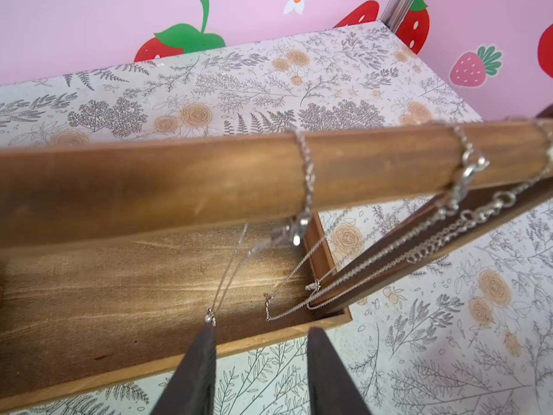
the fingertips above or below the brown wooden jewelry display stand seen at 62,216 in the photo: below
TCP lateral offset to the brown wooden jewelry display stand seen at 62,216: 3.3 centimetres left
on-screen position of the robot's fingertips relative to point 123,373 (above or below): above
